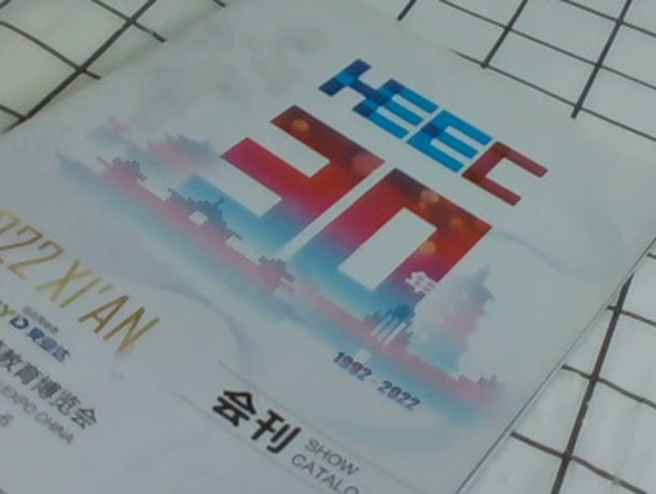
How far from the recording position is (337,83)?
1.615 feet

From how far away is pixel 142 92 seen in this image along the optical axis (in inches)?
18.22

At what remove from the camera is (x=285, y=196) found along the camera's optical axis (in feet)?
1.44

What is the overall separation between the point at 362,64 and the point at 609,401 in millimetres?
185

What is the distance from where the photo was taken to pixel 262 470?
35.3cm

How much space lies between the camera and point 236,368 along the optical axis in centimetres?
37.8

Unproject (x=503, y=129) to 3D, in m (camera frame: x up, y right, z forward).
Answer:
(0.050, 0.075, 0.494)

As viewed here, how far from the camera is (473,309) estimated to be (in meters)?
0.42

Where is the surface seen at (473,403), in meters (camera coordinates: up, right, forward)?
(-0.052, 0.049, 0.386)

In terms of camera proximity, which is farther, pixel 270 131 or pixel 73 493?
pixel 270 131

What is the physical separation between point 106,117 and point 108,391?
128 mm

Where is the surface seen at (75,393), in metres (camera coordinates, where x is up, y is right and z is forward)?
(-0.045, -0.078, 0.361)

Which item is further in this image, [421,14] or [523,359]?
[421,14]

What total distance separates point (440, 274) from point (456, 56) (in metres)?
0.14

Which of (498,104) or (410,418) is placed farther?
(498,104)

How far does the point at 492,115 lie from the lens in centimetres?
49.9

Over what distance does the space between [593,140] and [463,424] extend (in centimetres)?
17.7

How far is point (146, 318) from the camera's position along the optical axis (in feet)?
1.26

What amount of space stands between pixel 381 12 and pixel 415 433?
24.5 cm

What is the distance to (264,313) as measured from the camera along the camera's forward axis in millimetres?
397
